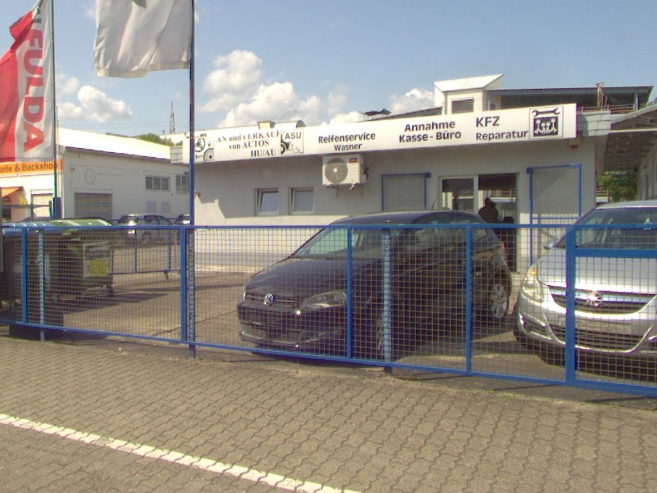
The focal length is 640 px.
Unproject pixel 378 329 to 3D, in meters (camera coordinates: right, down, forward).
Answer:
(0.46, 0.78, 6.44)

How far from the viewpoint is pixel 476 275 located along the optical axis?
5094 mm

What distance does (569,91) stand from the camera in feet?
242

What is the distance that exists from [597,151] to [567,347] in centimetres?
877

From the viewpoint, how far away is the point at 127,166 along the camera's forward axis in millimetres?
32479

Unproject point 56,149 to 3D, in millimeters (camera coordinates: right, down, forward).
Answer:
(-5546, -1906, 12279)

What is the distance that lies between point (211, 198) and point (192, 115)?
10.9 metres

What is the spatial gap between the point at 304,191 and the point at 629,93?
65.2 metres

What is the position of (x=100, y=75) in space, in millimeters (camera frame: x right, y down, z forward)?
(-2142, -1550, 5707)

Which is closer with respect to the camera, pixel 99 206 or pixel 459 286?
pixel 459 286

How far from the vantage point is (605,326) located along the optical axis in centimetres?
568

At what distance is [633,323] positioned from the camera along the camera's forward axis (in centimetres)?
564

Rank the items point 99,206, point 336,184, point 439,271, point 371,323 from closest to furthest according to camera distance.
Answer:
point 439,271 < point 371,323 < point 336,184 < point 99,206

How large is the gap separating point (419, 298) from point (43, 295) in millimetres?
4285

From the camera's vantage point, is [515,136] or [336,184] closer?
[515,136]

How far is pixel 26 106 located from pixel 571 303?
1079cm

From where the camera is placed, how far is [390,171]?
15098mm

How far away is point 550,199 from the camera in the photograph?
13886 mm

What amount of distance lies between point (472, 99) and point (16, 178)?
58.2 meters

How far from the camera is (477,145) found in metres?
13.8

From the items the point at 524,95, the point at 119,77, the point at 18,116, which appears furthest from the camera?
the point at 524,95

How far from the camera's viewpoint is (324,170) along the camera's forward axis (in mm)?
15060
